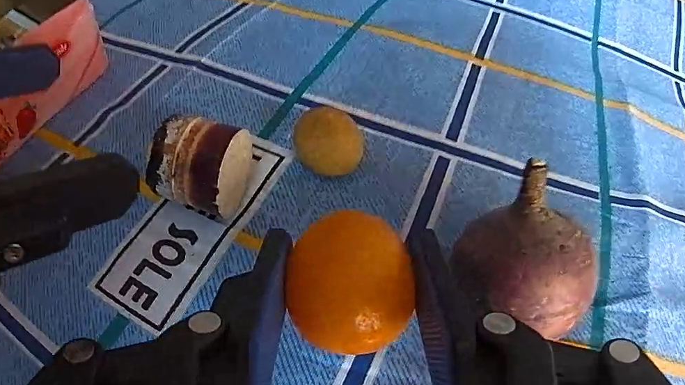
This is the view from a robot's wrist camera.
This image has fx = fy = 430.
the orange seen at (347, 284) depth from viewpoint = 9.9 cm
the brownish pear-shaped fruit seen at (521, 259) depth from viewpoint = 10.6 cm
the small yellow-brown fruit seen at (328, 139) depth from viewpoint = 16.6 cm
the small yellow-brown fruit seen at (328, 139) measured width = 2.7 cm
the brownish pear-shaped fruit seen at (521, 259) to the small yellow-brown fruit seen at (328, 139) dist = 8.7 cm
